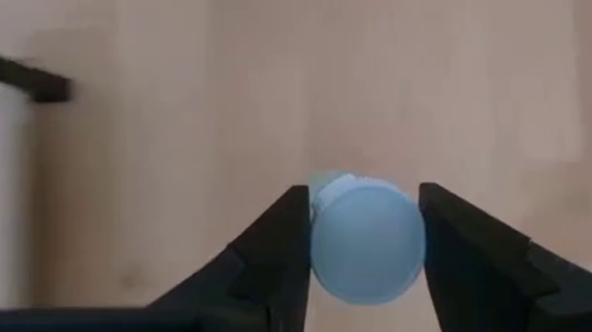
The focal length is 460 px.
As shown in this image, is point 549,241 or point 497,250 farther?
point 549,241

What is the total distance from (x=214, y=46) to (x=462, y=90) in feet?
0.420

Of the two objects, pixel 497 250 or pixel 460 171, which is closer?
pixel 497 250

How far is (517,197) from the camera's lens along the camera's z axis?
22.8 centimetres

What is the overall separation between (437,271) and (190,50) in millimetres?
181

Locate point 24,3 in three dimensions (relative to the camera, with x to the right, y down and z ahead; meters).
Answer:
(-0.139, -0.084, 0.242)

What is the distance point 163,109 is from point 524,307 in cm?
20.7

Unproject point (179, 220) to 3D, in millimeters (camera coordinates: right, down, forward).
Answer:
(-58, 27, 240)

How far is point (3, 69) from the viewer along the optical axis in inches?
7.33

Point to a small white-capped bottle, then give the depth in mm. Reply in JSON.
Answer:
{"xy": [367, 242], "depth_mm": 94}

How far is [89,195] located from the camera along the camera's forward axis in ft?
0.795

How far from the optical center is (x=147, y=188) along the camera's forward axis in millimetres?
240

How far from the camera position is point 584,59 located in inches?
8.77

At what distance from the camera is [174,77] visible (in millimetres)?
238

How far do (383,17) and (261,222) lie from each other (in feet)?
0.574

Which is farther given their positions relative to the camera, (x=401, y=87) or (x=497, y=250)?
(x=401, y=87)

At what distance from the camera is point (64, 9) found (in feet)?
0.788

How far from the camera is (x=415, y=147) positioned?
230 millimetres
